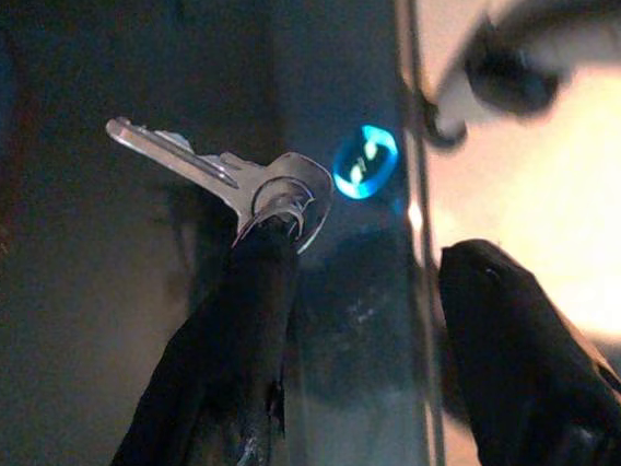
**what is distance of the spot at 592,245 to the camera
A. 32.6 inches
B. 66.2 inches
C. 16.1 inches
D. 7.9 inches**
A.

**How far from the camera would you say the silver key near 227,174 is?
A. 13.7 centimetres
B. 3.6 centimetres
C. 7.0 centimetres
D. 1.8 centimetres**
A.

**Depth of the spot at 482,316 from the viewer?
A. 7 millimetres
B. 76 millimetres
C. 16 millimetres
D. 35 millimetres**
B.

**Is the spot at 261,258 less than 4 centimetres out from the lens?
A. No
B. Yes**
A.

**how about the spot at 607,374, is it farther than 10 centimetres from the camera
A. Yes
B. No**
B.

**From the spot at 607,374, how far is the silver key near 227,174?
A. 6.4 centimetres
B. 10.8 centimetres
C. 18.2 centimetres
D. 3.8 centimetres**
B.

